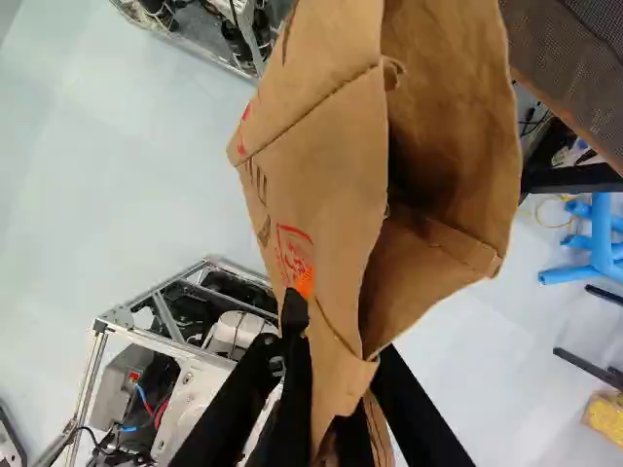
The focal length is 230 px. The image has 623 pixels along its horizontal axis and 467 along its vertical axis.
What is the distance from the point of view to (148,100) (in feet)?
2.80

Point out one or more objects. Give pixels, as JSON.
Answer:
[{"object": "bag", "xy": [326, 175]}]

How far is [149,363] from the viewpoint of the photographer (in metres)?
0.54

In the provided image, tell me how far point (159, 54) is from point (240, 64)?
13.12 inches

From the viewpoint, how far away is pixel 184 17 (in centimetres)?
78.4

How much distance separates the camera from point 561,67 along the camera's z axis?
0.31 metres

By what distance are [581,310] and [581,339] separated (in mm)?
170

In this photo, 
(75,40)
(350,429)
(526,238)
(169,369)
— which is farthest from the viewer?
(526,238)

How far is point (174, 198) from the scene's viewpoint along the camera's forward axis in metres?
0.93

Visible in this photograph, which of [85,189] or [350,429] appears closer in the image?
[350,429]

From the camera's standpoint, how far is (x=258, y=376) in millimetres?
109

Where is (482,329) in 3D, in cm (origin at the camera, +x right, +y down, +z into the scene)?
(79.5, 42.3, 112.5)

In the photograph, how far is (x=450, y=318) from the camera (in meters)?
1.10

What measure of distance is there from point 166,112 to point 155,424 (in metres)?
0.99

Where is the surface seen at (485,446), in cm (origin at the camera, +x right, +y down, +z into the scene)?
(92.5, 113.8, 125.5)

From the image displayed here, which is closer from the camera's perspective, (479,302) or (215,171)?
(215,171)

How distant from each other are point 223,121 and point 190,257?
56.0 centimetres

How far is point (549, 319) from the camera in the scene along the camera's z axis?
45.15 inches
